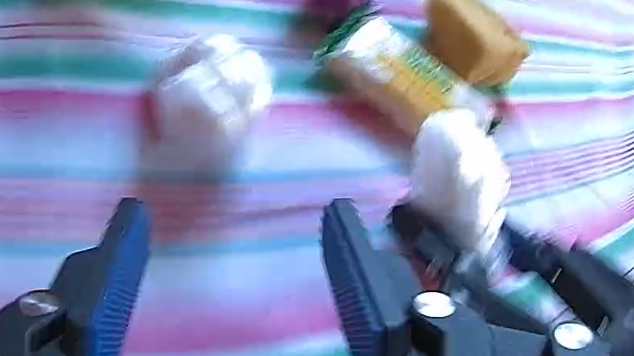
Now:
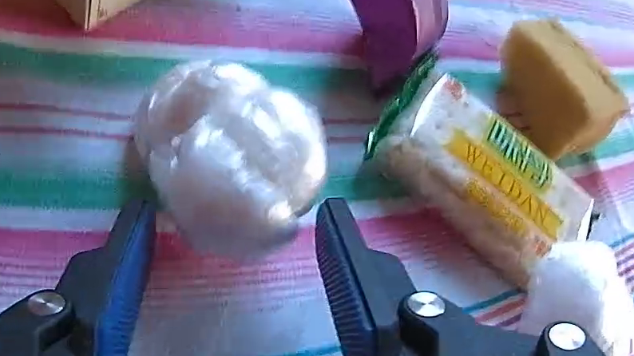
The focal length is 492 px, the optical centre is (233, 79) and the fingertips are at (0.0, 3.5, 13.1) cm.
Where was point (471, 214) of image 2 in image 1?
[389, 103]
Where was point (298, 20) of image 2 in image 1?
out of view
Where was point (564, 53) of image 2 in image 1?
[471, 7]
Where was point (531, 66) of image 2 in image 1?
[443, 15]
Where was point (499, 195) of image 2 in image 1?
[410, 93]
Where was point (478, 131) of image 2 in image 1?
[397, 52]
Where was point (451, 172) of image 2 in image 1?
[374, 75]
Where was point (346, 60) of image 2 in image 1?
[307, 9]
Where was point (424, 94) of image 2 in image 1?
[358, 28]
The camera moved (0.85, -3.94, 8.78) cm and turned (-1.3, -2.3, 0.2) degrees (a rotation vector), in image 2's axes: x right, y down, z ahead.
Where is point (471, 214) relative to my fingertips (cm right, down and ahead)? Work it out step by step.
Match in image 1: (389, 103)
Lens distortion: too large to triangulate
Depth ≈ 15.1 cm
Right of the camera ≈ 8.2 cm
Down from the camera ≈ 4.7 cm
From the fingertips = (right, down, depth) - fingertips = (8.2, 4.7, 15.1) - (0.0, 3.5, 13.1) = (8.2, 1.2, 2.0) cm
Between the fingers? no
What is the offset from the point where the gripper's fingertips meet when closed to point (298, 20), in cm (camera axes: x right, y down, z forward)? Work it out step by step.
Match in image 1: out of view, so can't triangulate
Depth ≈ 20.2 cm
Right of the camera = (x - centre x) * depth / focal length = (298 - 233) * 20.2 / 492 = 2.7 cm
Down from the camera = (y - centre y) * depth / focal length = (20 - 79) * 20.2 / 492 = -2.4 cm
From the fingertips = (right, down, depth) - fingertips = (2.7, -2.4, 20.2) - (0.0, 3.5, 13.1) = (2.7, -5.9, 7.1) cm
Between the fingers? no
